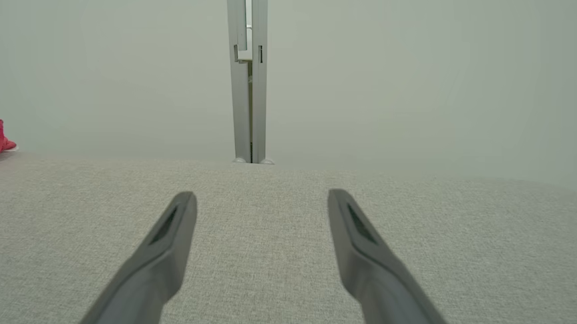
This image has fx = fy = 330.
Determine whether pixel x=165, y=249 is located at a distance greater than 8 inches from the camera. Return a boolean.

false

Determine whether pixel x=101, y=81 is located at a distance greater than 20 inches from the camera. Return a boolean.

true

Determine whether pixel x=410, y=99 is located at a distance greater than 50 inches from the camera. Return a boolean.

false

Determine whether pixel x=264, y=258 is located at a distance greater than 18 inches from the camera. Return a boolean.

false

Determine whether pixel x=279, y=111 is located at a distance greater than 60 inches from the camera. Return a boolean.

false

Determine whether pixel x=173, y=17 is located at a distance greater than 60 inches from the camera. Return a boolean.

false

